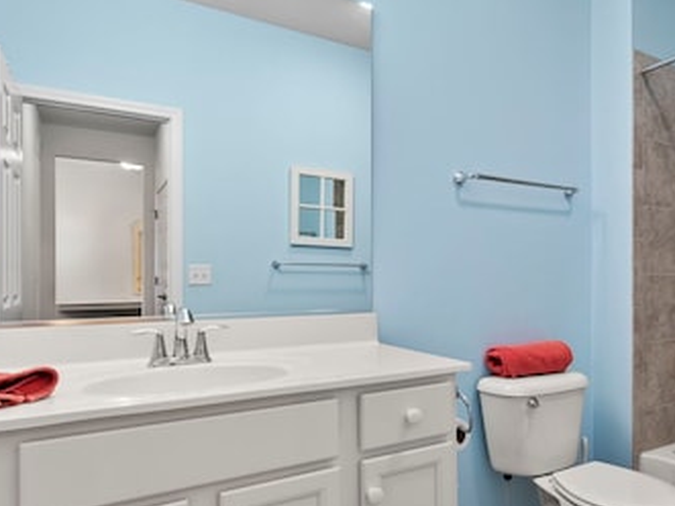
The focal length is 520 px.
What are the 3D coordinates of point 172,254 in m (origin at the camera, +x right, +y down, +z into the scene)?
(-0.43, 0.01, 1.52)

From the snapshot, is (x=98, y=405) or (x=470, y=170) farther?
(x=470, y=170)

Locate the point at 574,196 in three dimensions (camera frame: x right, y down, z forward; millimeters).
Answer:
(1030, -242, 2097)

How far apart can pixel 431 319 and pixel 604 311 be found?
0.84 m

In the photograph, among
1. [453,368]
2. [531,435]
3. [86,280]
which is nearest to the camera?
[453,368]

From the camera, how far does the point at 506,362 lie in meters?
1.80

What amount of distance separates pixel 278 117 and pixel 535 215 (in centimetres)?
108

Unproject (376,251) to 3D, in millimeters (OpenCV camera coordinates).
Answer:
(143, 0, 1715)

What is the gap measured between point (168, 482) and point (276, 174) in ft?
2.95

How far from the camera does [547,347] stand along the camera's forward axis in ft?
6.06

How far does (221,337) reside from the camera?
153 cm

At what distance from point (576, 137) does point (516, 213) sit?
483mm

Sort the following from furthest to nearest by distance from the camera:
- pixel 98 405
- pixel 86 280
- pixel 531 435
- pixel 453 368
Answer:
pixel 531 435, pixel 86 280, pixel 453 368, pixel 98 405

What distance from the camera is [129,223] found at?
149cm

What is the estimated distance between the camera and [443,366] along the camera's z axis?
1.23 metres

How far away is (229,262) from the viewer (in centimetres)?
155

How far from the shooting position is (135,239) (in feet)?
4.92

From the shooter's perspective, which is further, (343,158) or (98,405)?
(343,158)

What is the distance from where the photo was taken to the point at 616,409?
6.48ft

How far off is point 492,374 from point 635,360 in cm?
62

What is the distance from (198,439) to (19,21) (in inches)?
43.3

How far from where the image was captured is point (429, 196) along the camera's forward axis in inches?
71.4

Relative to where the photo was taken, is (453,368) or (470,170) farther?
(470,170)
